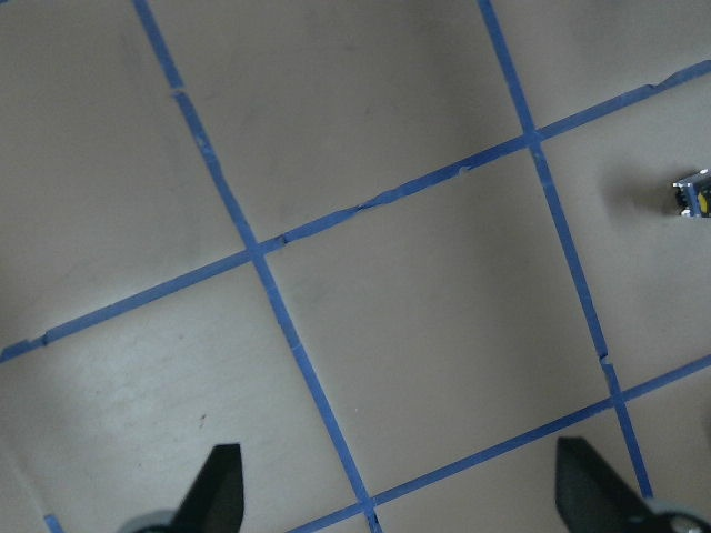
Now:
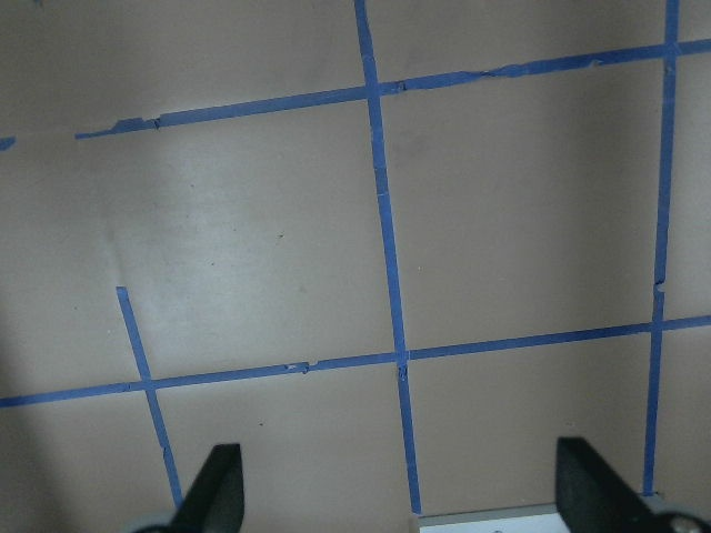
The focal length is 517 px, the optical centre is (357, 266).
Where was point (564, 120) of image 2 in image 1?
[453, 228]
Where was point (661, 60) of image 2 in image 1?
[527, 149]
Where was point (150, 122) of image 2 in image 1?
[37, 341]
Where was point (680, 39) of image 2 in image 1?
[538, 126]
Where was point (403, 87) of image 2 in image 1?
[284, 240]
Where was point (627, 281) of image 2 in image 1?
[570, 364]
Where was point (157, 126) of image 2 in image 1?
[44, 342]
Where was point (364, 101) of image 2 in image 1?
[250, 264]
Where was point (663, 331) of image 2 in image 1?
[626, 402]
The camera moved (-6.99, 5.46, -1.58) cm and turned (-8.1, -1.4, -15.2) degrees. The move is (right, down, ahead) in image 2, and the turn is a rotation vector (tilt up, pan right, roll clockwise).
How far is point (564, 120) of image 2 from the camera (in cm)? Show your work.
In image 1: (453, 228)
Lens distortion: small
Without the rotation = (453, 228) rotated by (8.1, 1.4, 15.2) degrees = (484, 183)
Shift in x = 484 - 564 = -80 px
Pixels from centre = 484 - 357 = 127 px
Depth = (focal length * move right - pixels from centre * move ahead) / shift = (517 * (-6.99) - 127 * (-1.58)) / (-80) = (-3613.83 - (-200.66)) / (-80) = -3413.17 / (-80) = 42.7 cm
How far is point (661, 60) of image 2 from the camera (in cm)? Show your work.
In image 1: (527, 149)
Lens distortion: small
Without the rotation = (527, 149) rotated by (8.1, 1.4, 15.2) degrees = (583, 122)
Shift in x = 583 - 661 = -78 px
Pixels from centre = 583 - 357 = 226 px
Depth = (focal length * move right - pixels from centre * move ahead) / shift = (517 * (-6.99) - 226 * (-1.58)) / (-78) = (-3613.83 - (-357.08)) / (-78) = -3256.75 / (-78) = 41.8 cm
